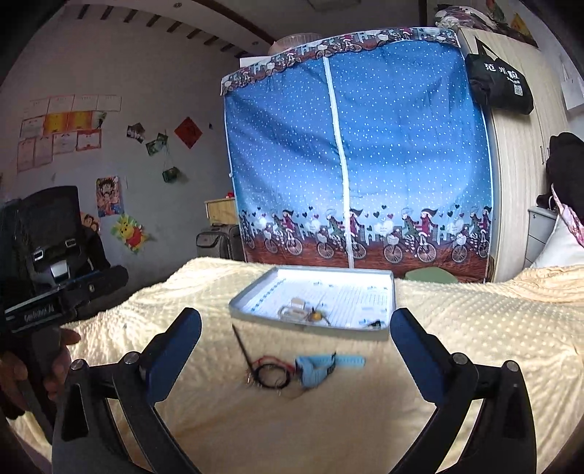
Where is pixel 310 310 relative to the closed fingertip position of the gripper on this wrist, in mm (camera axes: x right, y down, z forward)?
(33, 95, 318)

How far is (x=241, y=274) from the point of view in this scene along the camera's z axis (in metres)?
0.69

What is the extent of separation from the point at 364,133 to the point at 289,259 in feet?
2.75

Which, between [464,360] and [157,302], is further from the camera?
[157,302]

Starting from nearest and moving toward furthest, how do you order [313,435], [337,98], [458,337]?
[313,435] < [458,337] < [337,98]

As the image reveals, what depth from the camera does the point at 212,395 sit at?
259mm

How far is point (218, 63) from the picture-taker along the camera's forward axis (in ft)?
8.31

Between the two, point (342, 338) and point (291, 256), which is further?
point (291, 256)

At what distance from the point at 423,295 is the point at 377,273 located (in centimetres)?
14.5

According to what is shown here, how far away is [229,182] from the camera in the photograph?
3019mm

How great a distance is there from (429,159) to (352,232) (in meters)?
0.53

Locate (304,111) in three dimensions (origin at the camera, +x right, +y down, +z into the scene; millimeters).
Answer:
(61, -729, 1060)

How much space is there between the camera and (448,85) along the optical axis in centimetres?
67.7

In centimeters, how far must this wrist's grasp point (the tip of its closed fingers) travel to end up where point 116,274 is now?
14.2

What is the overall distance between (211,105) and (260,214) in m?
2.36

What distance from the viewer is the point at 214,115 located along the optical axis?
2.67 metres

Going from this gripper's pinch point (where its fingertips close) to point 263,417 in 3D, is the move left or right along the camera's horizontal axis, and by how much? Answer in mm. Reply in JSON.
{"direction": "left", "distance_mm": 39}

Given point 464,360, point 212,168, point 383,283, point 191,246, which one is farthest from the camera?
point 212,168

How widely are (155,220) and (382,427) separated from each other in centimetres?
251.3

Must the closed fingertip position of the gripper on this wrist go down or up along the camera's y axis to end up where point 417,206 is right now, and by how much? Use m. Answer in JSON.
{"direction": "up", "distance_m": 0.222}

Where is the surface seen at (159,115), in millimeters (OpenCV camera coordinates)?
(-1545, -1507, 1914)

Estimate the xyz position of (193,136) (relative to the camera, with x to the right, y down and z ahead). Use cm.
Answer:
(-127.4, -140.3, 241.0)

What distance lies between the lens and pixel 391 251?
104.0 cm

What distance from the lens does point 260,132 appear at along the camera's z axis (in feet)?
4.08

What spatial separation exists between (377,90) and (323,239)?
0.85 meters

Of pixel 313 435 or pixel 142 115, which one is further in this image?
pixel 142 115

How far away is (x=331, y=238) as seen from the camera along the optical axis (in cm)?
117.0
